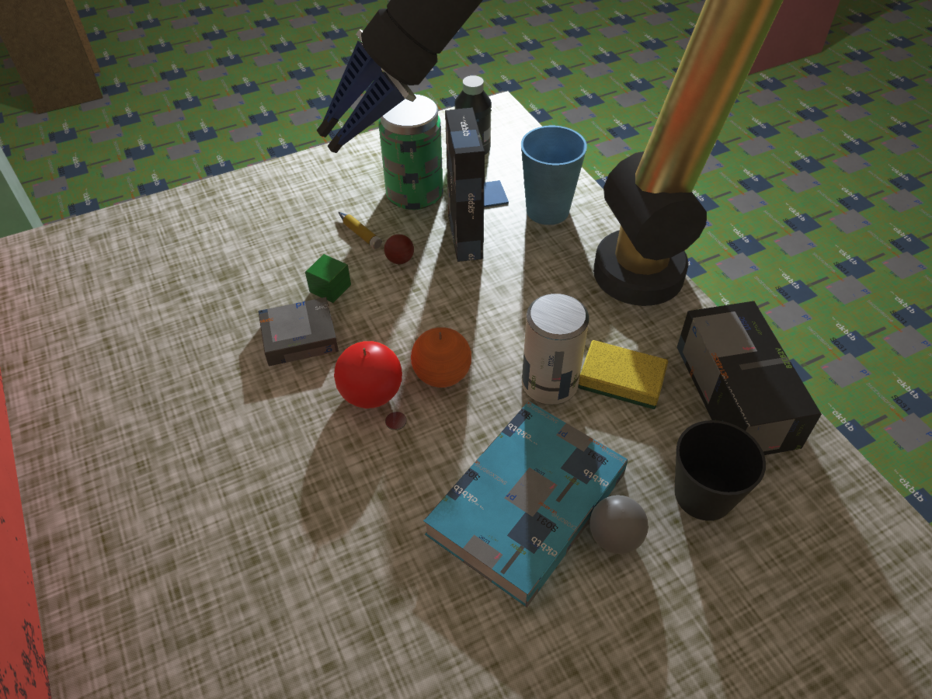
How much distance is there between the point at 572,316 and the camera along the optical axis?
83.2cm

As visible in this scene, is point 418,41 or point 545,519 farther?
point 545,519

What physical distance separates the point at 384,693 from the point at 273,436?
12.23 inches

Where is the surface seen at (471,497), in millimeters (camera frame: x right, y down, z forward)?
(6, 149, 798)

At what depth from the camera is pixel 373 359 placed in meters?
0.864

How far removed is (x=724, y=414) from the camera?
85.8 cm

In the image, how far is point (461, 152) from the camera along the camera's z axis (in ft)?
3.054

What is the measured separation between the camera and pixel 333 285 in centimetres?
99.7

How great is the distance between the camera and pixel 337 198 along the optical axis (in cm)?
115.0

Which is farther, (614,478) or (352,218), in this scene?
(352,218)

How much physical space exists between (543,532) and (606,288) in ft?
1.201

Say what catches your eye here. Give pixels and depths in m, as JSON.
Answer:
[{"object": "book", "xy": [525, 501], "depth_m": 0.795}]

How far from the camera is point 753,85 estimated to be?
258.8cm

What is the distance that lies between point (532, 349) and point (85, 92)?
2.266 metres

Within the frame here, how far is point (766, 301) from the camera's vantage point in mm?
1960

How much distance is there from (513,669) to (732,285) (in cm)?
149.6

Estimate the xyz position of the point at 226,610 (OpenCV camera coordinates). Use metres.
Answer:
(-0.229, 0.250, 0.755)

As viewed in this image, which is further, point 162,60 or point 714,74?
point 162,60
